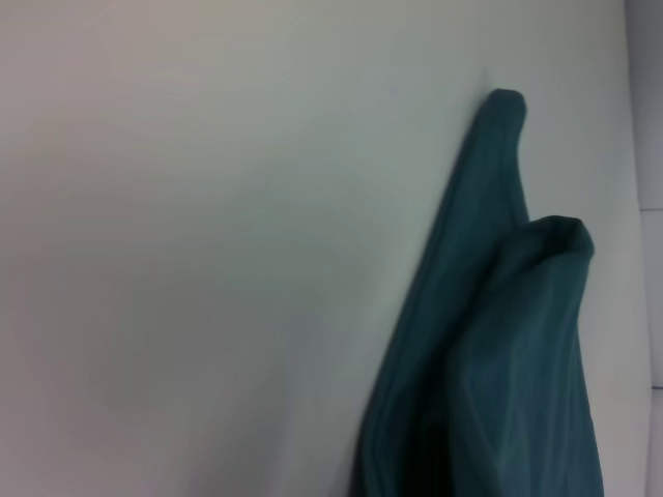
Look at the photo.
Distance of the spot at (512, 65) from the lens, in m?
~0.33 m.
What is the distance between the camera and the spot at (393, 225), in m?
~0.21 m.
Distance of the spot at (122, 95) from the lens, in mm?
~110 mm.
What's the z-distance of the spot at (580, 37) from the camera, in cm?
~52 cm.
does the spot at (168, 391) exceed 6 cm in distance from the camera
Yes.
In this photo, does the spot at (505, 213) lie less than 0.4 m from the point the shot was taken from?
Yes.
